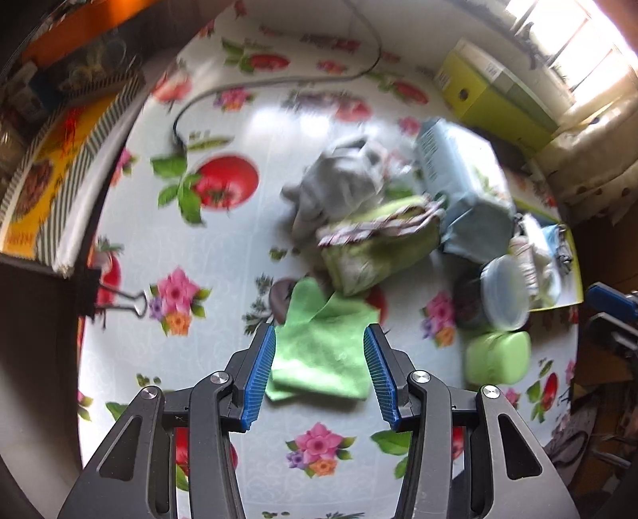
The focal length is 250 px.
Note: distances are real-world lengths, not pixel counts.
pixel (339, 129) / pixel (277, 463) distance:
35 cm
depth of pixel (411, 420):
6 cm
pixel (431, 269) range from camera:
23 cm
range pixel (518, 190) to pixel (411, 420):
46 cm
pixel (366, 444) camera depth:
17 cm
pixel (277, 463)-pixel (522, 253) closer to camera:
pixel (277, 463)
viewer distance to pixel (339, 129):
26 cm
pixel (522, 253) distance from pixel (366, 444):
26 cm
